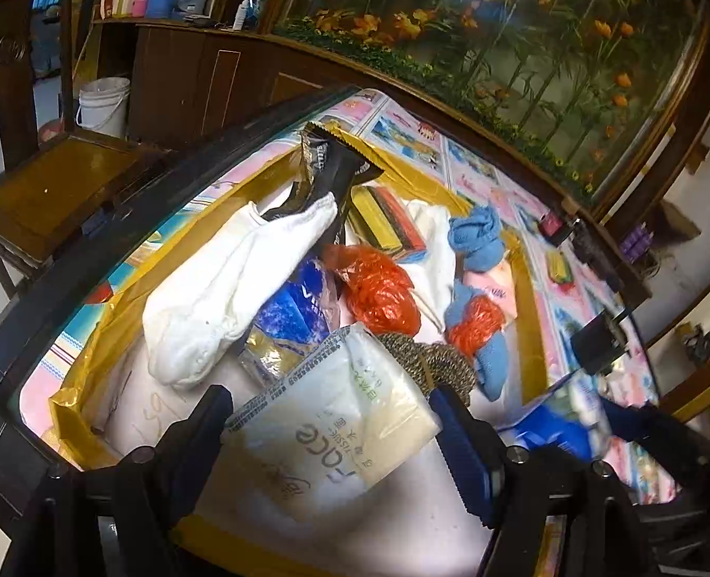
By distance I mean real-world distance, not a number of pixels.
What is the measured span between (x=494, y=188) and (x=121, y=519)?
0.65 metres

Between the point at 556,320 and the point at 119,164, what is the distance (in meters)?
0.88

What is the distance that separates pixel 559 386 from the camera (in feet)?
0.45

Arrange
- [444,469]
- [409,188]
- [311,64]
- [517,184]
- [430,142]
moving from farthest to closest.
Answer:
[311,64]
[517,184]
[430,142]
[409,188]
[444,469]

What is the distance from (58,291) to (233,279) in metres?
0.11

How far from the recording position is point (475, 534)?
0.444 ft

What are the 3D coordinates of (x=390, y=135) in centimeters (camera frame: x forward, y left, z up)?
(48.6, -6.1, 24.8)

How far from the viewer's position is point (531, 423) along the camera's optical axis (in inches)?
4.77

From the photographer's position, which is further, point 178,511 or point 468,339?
point 468,339

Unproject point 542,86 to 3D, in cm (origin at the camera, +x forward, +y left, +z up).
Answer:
(106.5, -85.6, 90.5)

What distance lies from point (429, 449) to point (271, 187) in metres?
0.20

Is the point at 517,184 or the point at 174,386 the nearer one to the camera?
the point at 174,386

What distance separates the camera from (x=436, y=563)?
11.7cm

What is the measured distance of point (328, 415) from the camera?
99 millimetres

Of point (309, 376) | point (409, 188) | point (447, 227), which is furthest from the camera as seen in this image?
point (409, 188)

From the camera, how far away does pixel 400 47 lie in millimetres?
1090

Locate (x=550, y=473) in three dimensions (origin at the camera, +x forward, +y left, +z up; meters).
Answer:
(0.069, -0.057, -0.051)

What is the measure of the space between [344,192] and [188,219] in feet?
0.36

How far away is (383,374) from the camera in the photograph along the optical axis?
0.10m

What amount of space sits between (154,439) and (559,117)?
1702 millimetres

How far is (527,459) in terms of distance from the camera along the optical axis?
0.07 meters

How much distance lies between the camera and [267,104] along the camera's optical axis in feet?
4.18

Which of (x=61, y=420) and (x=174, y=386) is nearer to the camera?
(x=61, y=420)
